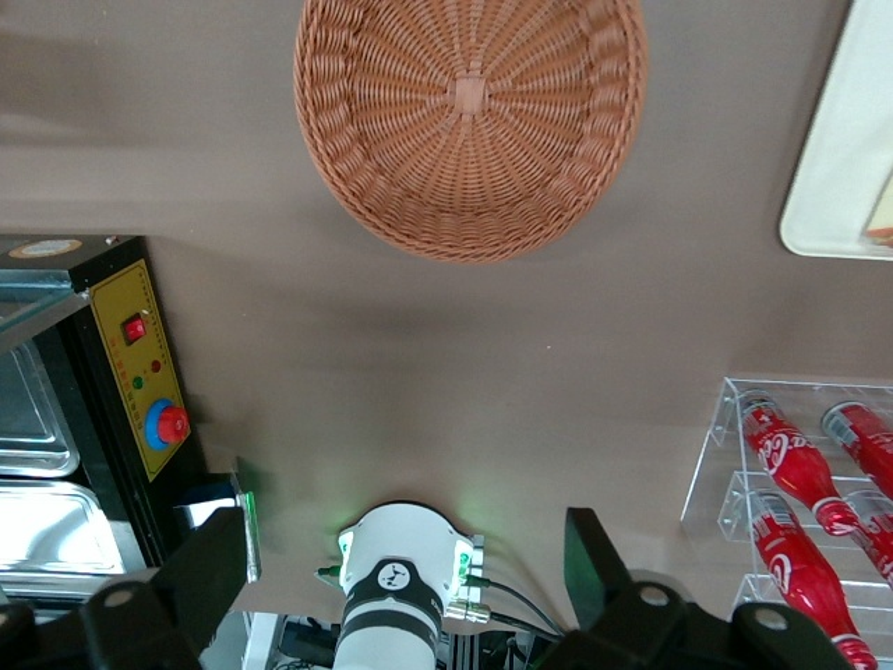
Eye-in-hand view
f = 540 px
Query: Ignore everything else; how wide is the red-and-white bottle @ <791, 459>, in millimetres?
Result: 50mm
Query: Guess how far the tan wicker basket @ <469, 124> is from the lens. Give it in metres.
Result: 0.500m
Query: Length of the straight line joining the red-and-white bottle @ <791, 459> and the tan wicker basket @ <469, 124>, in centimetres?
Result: 44.4cm
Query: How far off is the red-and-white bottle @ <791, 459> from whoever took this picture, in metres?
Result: 0.520m
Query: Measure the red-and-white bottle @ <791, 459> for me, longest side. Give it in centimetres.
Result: 16.8cm
